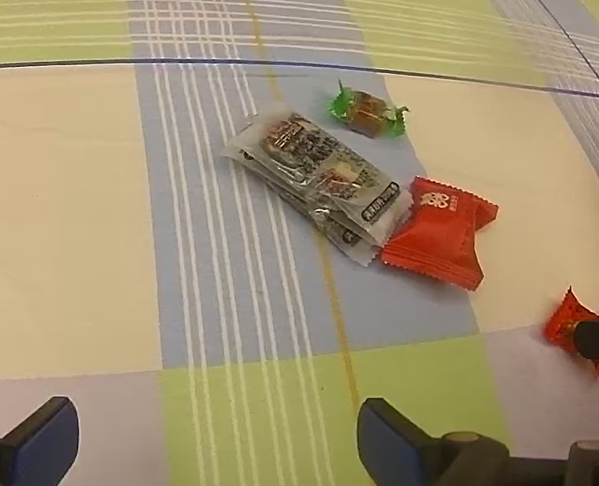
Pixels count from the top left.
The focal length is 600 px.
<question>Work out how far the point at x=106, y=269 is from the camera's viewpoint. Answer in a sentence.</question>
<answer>The distance from the camera to the point at x=106, y=269 is 23.9 centimeters.</answer>
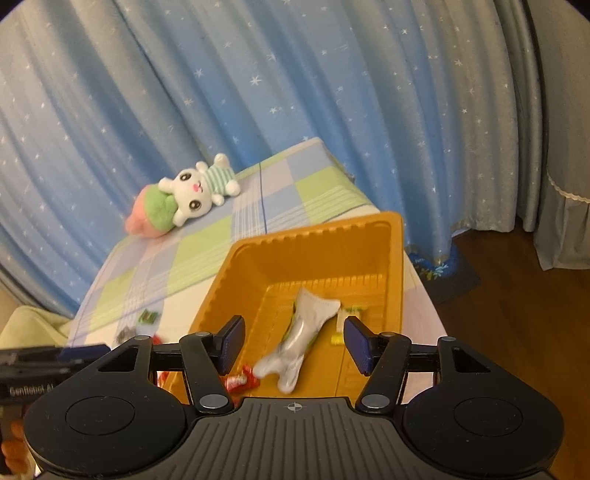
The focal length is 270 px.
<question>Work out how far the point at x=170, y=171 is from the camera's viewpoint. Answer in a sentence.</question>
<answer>The distance from the camera to the point at x=170, y=171 is 75.3 centimeters.</answer>
